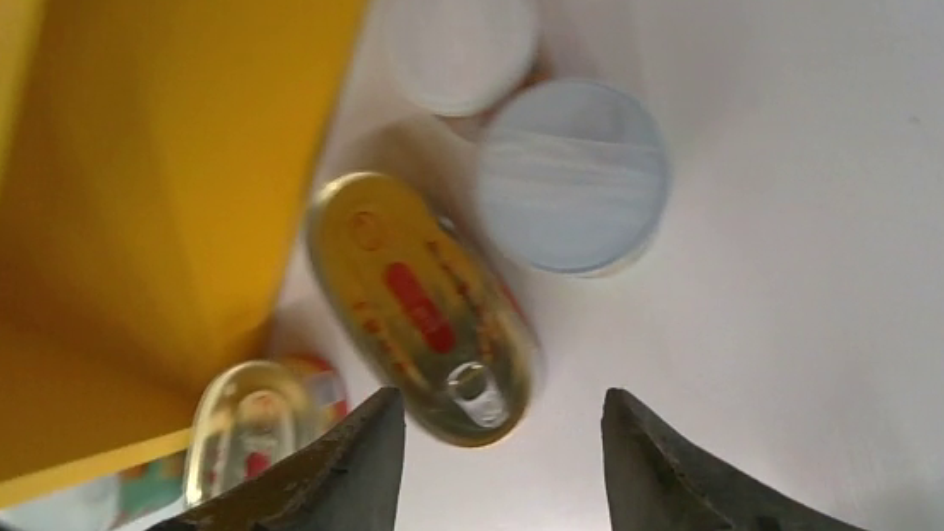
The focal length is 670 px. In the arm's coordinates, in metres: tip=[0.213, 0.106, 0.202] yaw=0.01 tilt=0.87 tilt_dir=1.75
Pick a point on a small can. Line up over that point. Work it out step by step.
Small can: pixel (262, 410)
Spot straight below the gripper: (578, 343)
Error right in the image ≈ -0.155 m
Error up in the image ≈ -0.033 m
Image right, in the arm's axes = (cos(yaw), sin(yaw)) = (cos(0.01), sin(0.01)) = (1.000, 0.010)
Image up, in the arm's axes = (-sin(yaw), cos(yaw)) = (-0.010, 1.000)
Move = error right × image right + error up × image up = -0.155 × (1.000, 0.010) + (-0.033) × (-0.010, 1.000) = (-0.155, -0.035) m
Goal = tip + move = (0.213, 0.106) + (-0.155, -0.035) = (0.058, 0.071) m
Length of the move = √((-0.155)² + (-0.035)²) = 0.159 m
Lined up already (within 0.02 m)? 0.159 ≥ 0.02, so no
